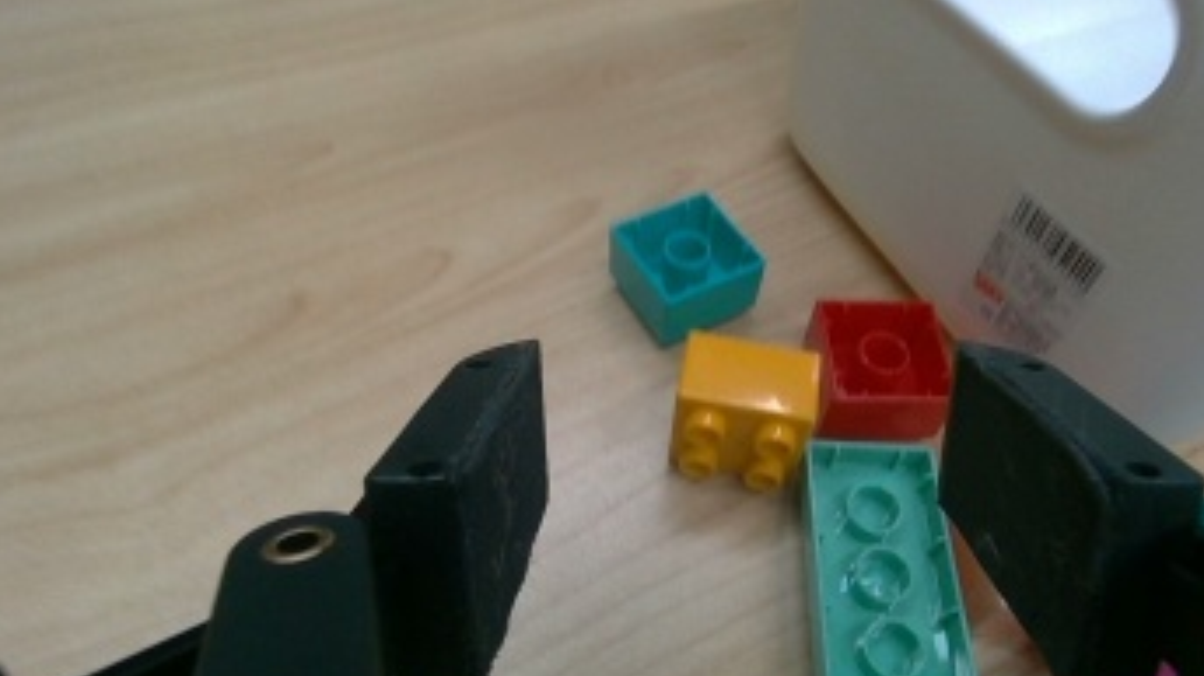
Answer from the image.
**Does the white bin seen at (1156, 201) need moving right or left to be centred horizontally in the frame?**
Left

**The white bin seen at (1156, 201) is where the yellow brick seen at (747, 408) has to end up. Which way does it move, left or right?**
Right

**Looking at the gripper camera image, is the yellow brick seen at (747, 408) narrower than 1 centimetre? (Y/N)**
N

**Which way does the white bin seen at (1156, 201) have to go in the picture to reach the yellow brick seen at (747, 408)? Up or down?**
Down

